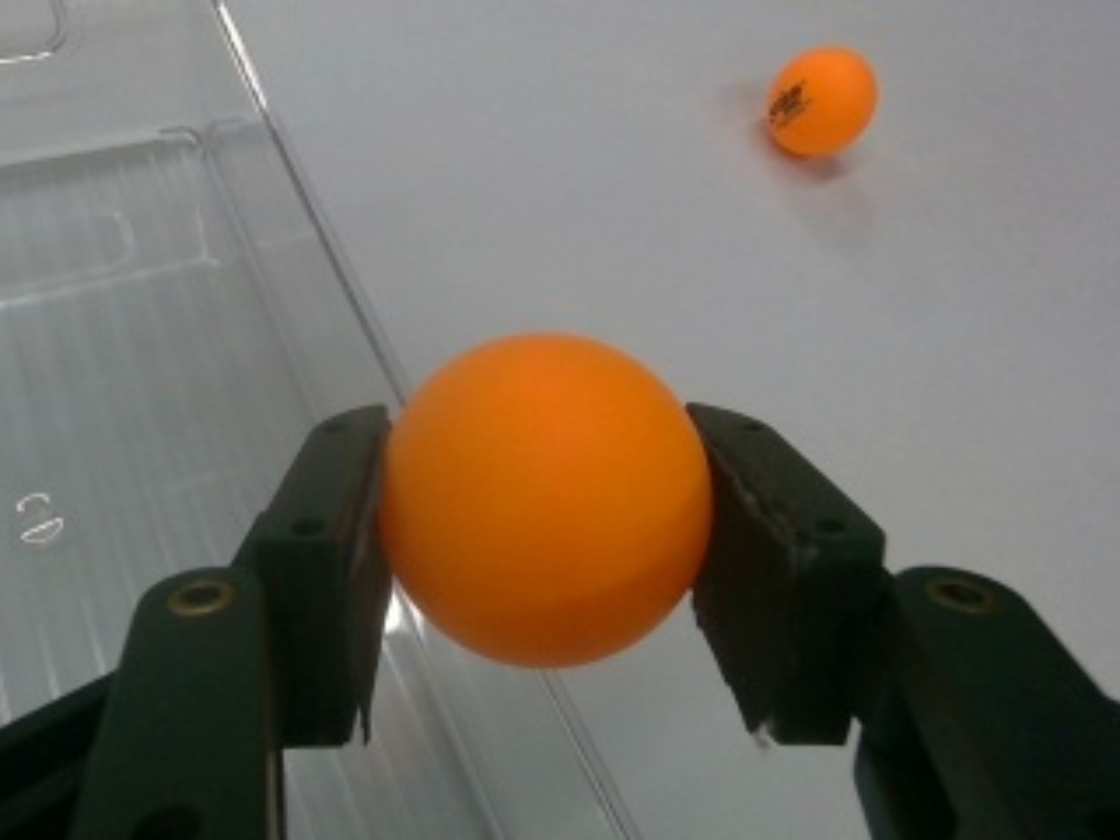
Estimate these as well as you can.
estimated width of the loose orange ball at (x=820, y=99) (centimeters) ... 3.9
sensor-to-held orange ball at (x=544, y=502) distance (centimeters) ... 6.8
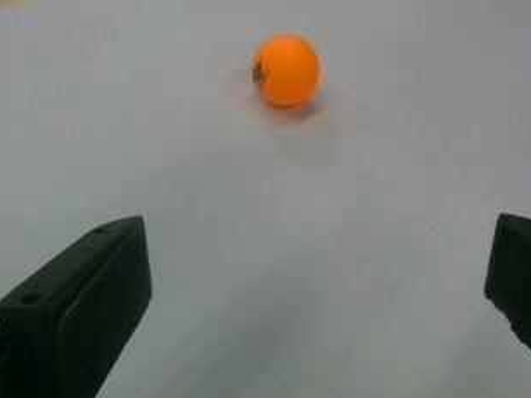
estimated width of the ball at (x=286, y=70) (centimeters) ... 3.7
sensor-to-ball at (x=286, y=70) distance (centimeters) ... 20.6
